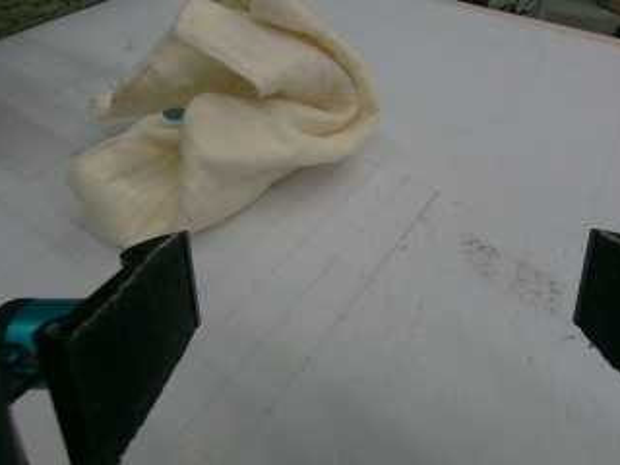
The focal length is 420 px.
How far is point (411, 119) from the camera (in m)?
0.282
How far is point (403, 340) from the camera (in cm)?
17.3
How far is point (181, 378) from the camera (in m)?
0.161
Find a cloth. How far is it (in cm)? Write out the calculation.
Position in the image: (229, 124)
Edges: (71, 182), (340, 41)
Size in the image = √((340 - 71)² + (182 - 41)²) = 304 px
Physical size ≈ 14.9 cm
Depth = focal length · physical size / size in the image = 420 · 14.9 / 304 = 20.6 cm
